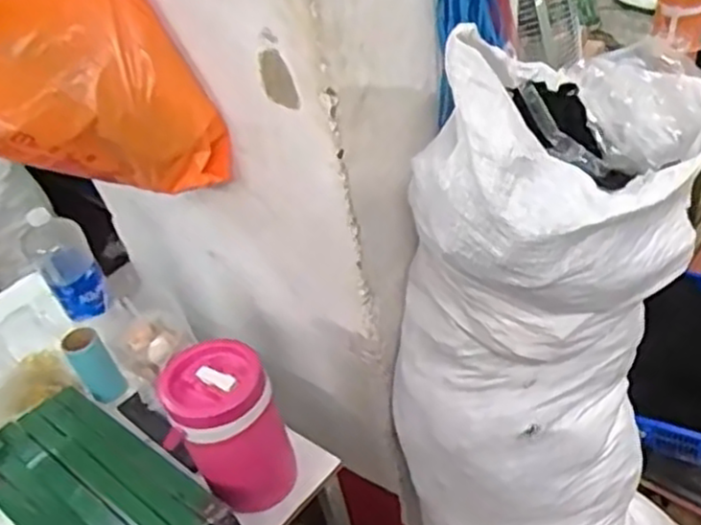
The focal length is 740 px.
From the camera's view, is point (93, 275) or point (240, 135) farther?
point (93, 275)

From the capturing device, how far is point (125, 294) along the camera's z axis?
3.976ft

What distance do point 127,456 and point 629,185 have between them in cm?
85.5

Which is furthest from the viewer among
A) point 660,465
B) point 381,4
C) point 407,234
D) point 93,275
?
point 660,465

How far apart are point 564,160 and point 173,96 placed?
0.50 meters

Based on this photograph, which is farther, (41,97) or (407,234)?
(407,234)

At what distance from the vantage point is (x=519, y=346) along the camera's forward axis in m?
0.99

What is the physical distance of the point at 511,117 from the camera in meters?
0.78

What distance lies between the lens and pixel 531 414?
1055 mm

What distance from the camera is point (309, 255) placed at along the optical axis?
118.2 cm

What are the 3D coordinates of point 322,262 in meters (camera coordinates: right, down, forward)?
(-0.038, 0.003, 1.165)

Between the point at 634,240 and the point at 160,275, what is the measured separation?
88.5 centimetres

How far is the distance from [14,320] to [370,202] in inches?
27.74

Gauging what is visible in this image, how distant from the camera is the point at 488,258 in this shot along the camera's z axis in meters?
0.83

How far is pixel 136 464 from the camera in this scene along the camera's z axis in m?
1.17

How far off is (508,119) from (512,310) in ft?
1.00

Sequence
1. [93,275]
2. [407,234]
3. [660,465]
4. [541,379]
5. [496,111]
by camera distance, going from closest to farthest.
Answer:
[496,111] → [541,379] → [407,234] → [93,275] → [660,465]

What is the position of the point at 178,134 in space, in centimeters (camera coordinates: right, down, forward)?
(-21.4, -16.2, 101.1)

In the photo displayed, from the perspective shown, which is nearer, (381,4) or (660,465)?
(381,4)

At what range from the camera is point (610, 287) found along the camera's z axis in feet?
2.85

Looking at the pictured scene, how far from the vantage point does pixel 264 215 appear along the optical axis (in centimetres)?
121.6

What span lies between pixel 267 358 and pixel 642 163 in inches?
30.44

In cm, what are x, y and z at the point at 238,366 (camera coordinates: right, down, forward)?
(-14.8, 14.4, 103.1)
